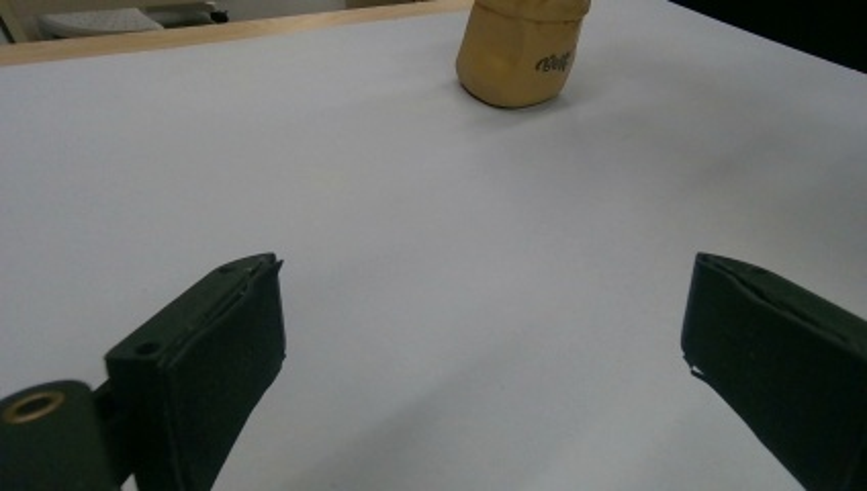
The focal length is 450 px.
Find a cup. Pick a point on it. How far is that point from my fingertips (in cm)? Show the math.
Where the fingertips would meet: pixel (471, 275), depth ≈ 11.4 cm
Cup: pixel (520, 52), depth ≈ 28.6 cm
Forward = object depth − fingertip depth = 28.6 − 11.4 = 17.2 cm
Right of the fingertips ≈ 4.6 cm
Down from the fingertips ≈ -13.2 cm
Total distance = √(forward² + right² + down²) = √(17.2² + 4.6² + (-13.2)²) = 22.2 cm
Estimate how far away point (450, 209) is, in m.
0.229
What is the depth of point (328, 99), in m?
0.297
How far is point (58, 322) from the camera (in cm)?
16.0
